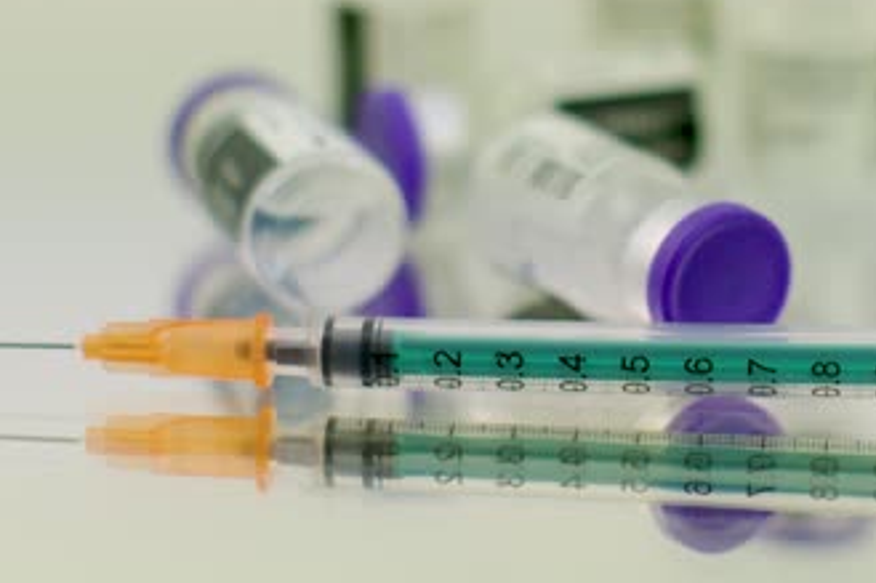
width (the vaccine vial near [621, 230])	1.7 centimeters.
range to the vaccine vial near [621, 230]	33.0 centimeters.
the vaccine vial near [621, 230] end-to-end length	3.4 centimeters.
